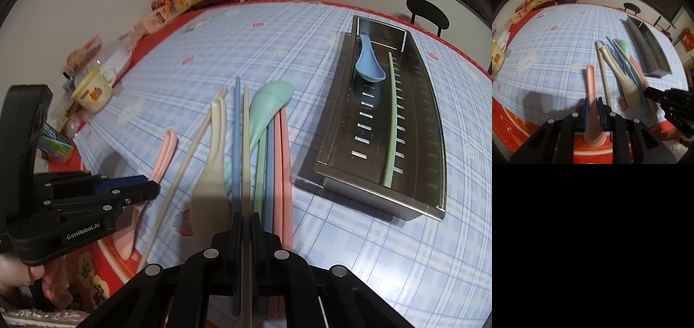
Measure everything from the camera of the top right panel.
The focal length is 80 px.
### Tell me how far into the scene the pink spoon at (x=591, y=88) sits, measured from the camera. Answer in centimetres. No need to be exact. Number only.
13

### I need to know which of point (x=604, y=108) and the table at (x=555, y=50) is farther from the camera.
table at (x=555, y=50)

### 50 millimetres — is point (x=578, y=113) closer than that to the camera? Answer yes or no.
no

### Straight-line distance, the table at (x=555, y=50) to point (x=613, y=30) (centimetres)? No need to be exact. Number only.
19

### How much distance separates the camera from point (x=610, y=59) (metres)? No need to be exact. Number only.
0.16

